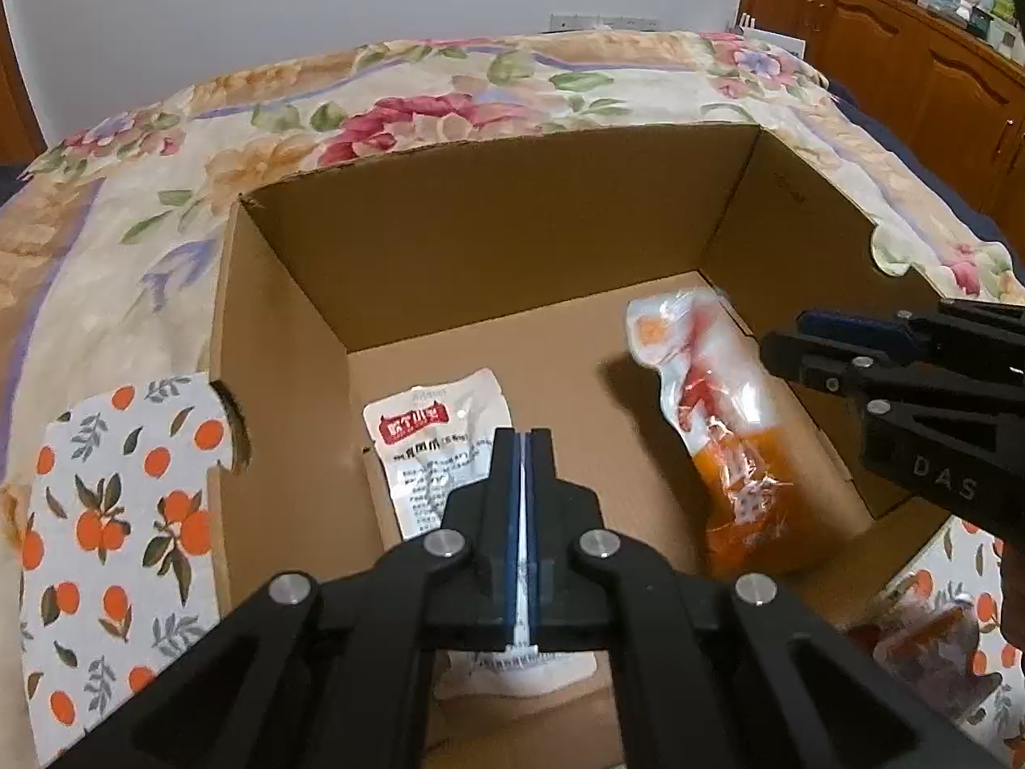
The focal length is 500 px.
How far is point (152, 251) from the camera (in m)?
0.389
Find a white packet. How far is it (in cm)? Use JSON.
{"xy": [433, 435], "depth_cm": 25.2}
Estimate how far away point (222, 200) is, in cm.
45.3
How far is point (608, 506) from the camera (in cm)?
24.1
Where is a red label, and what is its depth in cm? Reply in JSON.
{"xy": [393, 428], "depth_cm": 25.5}
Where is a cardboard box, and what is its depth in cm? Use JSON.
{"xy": [389, 274], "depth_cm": 26.5}
